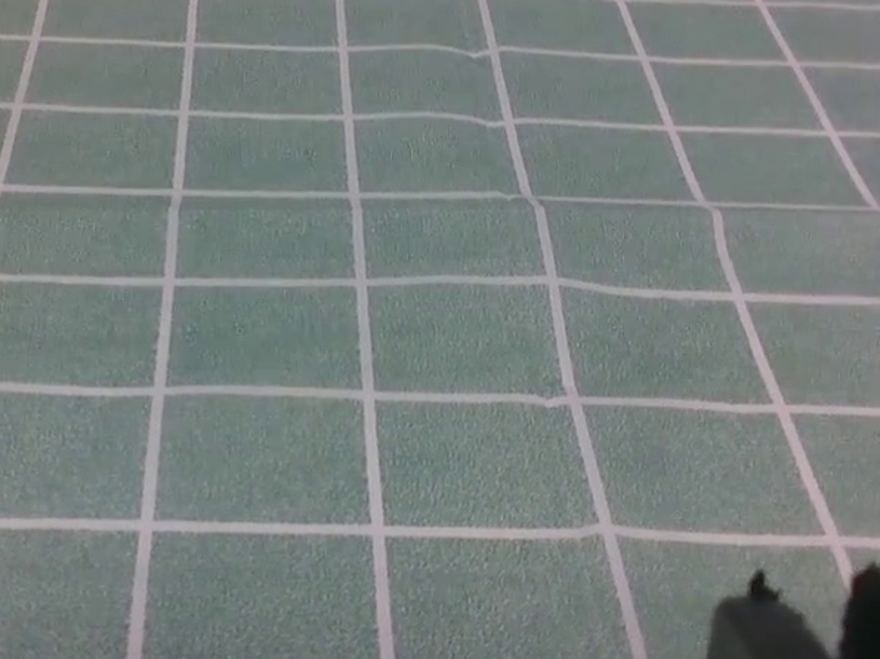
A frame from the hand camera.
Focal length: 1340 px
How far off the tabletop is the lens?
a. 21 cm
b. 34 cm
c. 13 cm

a.

